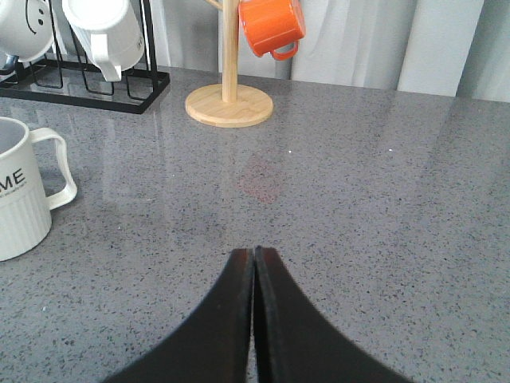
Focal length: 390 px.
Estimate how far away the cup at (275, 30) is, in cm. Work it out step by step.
Actual span ≈ 7.7 cm
Opposite edges: (244, 30), (304, 30)
Apparent span = 304 - 244 = 60 px
Depth = focal length × actual span / apparent span = 390 × 7.7 / 60 = 50.0 cm
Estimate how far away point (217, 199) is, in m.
0.412
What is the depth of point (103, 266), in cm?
33.1
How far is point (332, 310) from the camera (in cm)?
30.9
